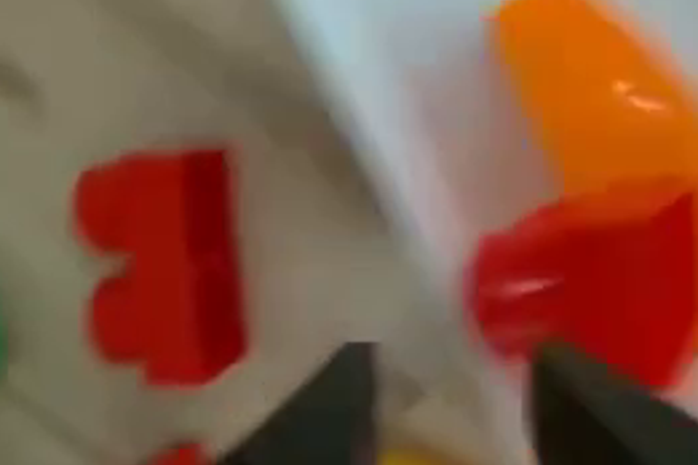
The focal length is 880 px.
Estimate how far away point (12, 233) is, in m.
0.267
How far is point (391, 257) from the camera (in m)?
0.254
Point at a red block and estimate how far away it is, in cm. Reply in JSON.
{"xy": [153, 201], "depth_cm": 22.7}
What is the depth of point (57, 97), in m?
0.259
